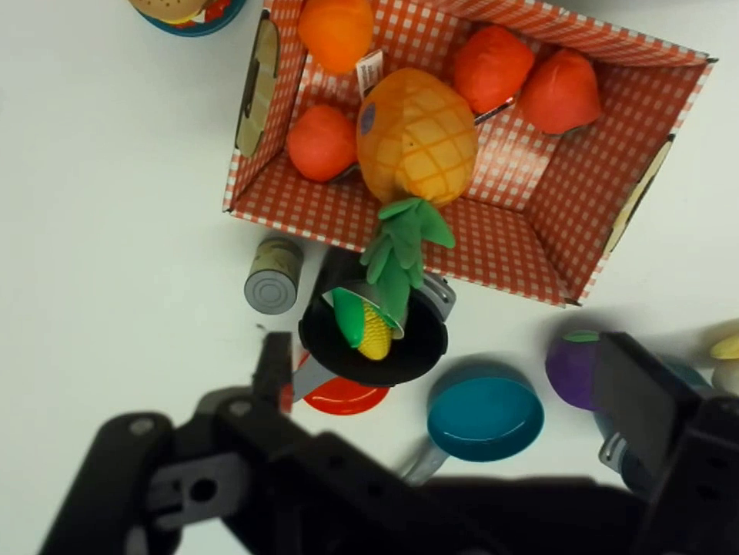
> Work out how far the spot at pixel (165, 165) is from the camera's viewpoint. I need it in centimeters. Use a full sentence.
From the viewpoint of this photo, the spot at pixel (165, 165) is 46.1 cm away.
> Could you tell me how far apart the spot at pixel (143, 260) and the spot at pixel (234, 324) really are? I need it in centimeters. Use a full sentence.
The direct distance between the spot at pixel (143, 260) and the spot at pixel (234, 324) works out to 10.4 cm.
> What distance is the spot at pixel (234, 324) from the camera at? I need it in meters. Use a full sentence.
The distance from the camera to the spot at pixel (234, 324) is 0.540 m.
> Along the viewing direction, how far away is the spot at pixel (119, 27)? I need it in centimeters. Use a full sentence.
In camera coordinates, the spot at pixel (119, 27) has a depth of 40.8 cm.
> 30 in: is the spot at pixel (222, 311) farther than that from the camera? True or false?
False
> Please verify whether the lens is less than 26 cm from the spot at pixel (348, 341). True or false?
False
